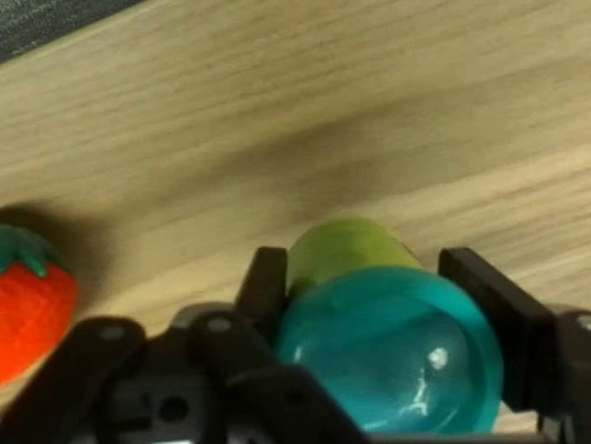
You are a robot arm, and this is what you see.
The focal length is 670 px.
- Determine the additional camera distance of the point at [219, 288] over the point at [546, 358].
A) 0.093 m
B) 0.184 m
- A)
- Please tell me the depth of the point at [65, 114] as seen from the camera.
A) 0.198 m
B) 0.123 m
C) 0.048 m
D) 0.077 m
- A)
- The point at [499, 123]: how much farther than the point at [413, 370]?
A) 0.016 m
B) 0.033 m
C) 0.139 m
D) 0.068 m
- D)
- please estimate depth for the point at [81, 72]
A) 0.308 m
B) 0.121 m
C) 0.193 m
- C)
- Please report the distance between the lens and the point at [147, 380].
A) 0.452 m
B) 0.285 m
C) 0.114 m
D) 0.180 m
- C)
